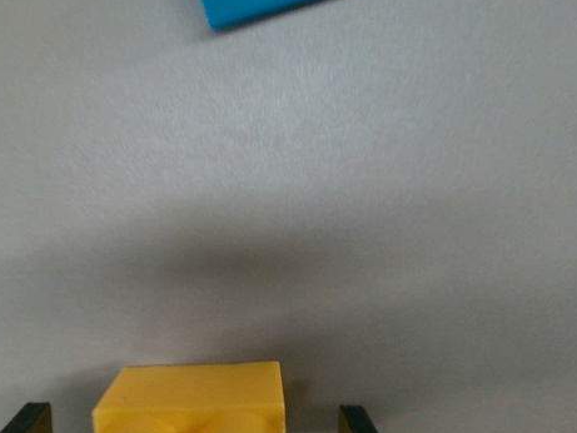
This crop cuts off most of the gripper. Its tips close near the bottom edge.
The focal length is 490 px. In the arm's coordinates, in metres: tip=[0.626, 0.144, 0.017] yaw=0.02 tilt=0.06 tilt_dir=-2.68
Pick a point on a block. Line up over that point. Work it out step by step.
Block: pixel (197, 429)
Spot straight below the gripper: (197, 415)
Error right in the picture ≈ 0.002 m
Error up in the picture ≈ 0.001 m
Picture right, in the arm's axes = (cos(yaw), sin(yaw)) = (cos(0.02), sin(0.02)) = (1.000, 0.020)
Picture up, in the arm's axes = (-sin(yaw), cos(yaw)) = (-0.020, 1.000)
Move = error right * picture right + error up * picture up = 0.002 * (1.000, 0.020) + 0.001 * (-0.020, 1.000) = (0.002, 0.001) m
Target = tip + move = (0.626, 0.144) + (0.002, 0.001) = (0.628, 0.145) m
Distance to move = sqrt(0.002^2 + 0.001^2) = 0.002 m
Lined up already (within 0.02 m)? 0.002 < 0.02, so yes
